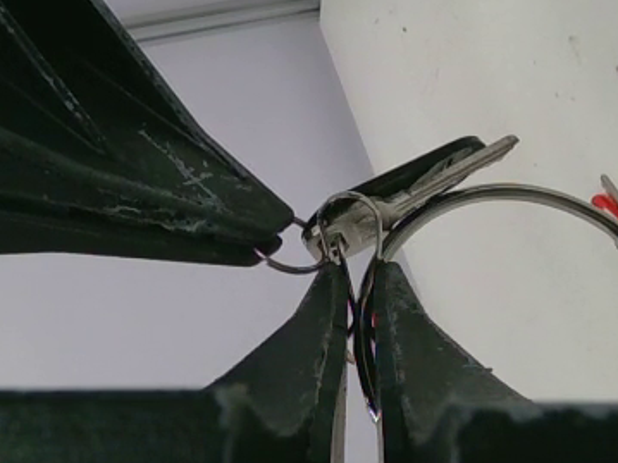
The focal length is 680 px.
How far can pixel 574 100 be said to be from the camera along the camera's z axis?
37.7cm

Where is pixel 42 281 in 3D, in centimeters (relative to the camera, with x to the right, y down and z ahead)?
(-30.4, 5.6, 80.4)

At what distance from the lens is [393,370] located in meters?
0.088

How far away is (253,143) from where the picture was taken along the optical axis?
0.877 meters

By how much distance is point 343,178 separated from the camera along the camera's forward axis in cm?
86.1

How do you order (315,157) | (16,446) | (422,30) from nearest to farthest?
(16,446) < (422,30) < (315,157)

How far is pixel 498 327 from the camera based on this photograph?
1.905 ft

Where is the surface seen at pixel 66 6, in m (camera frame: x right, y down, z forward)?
(-0.053, -0.049, 0.149)

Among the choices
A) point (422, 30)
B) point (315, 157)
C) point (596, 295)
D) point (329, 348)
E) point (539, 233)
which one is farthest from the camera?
point (315, 157)

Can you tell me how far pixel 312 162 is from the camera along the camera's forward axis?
86.8 centimetres

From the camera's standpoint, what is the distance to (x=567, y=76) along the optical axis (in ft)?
1.241

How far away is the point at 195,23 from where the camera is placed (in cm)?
92.6

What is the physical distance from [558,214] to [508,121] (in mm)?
77

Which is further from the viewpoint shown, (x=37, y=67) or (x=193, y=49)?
(x=193, y=49)

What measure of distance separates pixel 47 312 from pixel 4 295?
0.054 metres

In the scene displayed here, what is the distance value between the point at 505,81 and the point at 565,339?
18.6cm

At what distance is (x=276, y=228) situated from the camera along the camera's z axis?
0.450ft

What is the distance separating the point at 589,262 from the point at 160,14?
703mm

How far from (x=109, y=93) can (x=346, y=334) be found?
0.255ft

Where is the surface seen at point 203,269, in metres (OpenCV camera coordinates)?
(-0.122, 0.044, 0.814)

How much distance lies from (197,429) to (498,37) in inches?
17.94

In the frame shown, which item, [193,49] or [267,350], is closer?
[267,350]

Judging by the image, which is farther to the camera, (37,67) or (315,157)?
(315,157)
